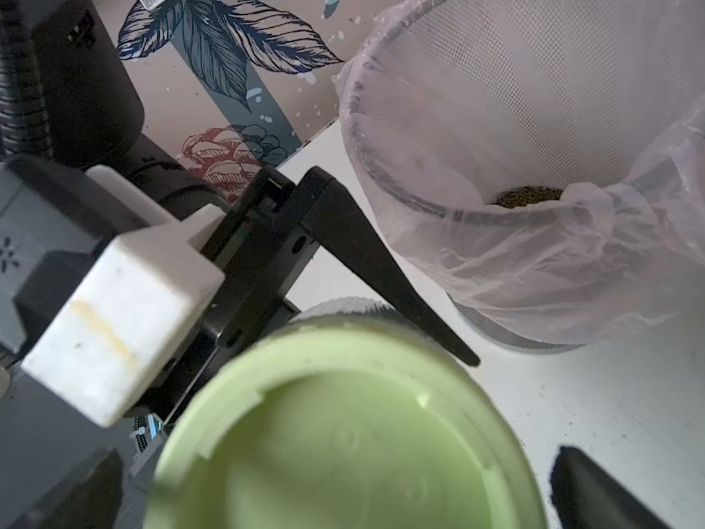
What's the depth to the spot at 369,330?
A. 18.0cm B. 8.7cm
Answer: B
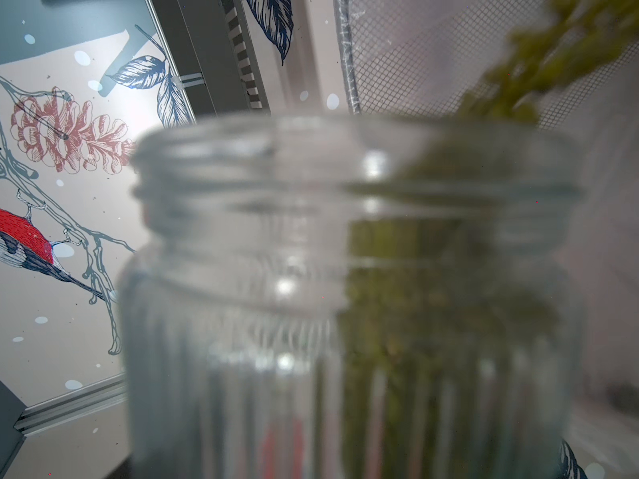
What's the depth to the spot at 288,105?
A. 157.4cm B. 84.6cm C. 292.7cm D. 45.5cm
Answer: D
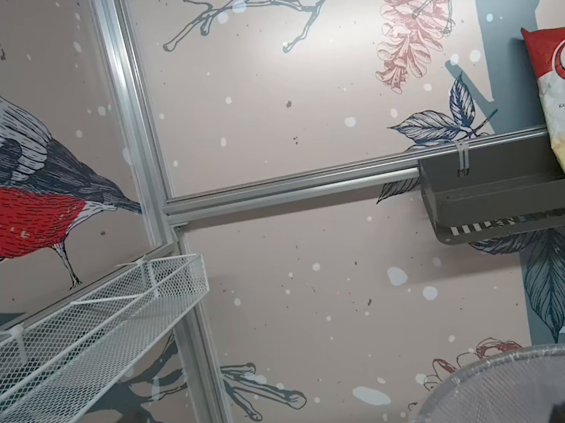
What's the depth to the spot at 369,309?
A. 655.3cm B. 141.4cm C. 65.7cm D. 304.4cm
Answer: C
